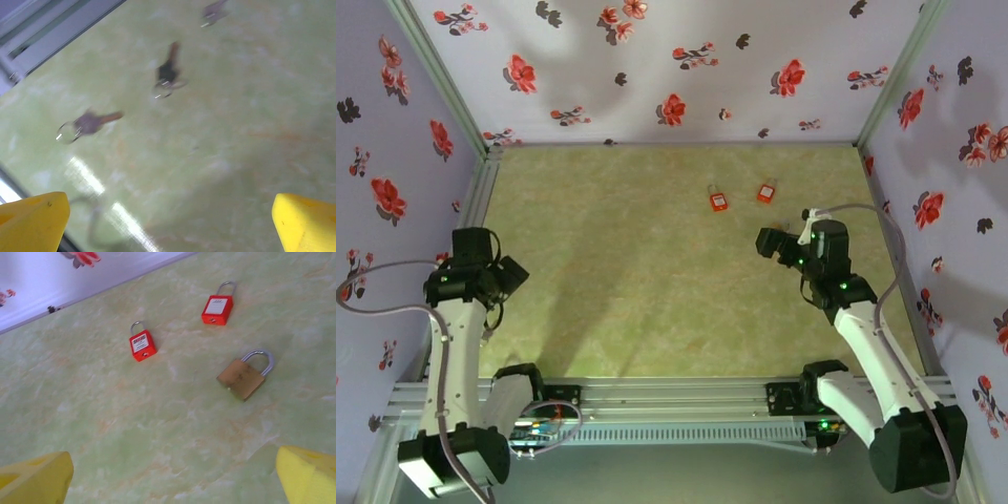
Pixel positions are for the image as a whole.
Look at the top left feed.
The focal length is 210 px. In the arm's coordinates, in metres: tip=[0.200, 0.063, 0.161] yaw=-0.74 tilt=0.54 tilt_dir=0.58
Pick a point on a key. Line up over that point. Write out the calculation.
Key: at (89, 123)
Going straight down, the gripper lands at: (152, 152)
Offset right in the picture ~ -0.073 m
Offset up in the picture ~ 0.032 m
Picture right, in the arm's axes = (cos(yaw), sin(yaw)) = (cos(-0.74), sin(-0.74)) = (0.738, -0.674)
Picture up, in the arm's axes = (-sin(yaw), cos(yaw)) = (0.674, 0.738)
Move = offset right * picture right + offset up * picture up = -0.073 * (0.738, -0.674) + 0.032 * (0.674, 0.738) = (-0.032, 0.073) m
New position = tip + move = (0.200, 0.063) + (-0.032, 0.073) = (0.168, 0.136) m
Distance to move = sqrt((-0.032)**2 + 0.073**2) = 0.080 m
Lined up already (within 0.02 m)? 0.080 >= 0.02, so no
